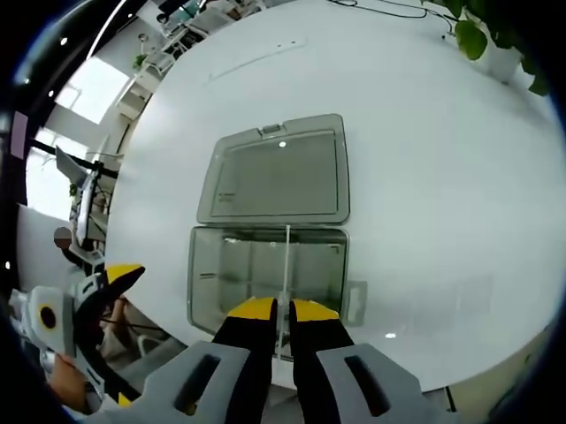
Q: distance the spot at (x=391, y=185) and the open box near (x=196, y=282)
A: 23.1 centimeters
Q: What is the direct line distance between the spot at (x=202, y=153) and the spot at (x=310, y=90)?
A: 20.2 centimeters
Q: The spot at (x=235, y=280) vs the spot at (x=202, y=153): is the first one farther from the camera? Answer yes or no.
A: no
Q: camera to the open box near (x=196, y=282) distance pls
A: 18.5 centimeters
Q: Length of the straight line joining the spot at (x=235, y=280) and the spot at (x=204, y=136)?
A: 25.0 centimeters
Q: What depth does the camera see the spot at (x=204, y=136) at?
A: 29.3 centimeters
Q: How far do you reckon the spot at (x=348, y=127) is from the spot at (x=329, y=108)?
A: 4.2 centimeters
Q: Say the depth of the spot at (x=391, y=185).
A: 16.3 centimeters
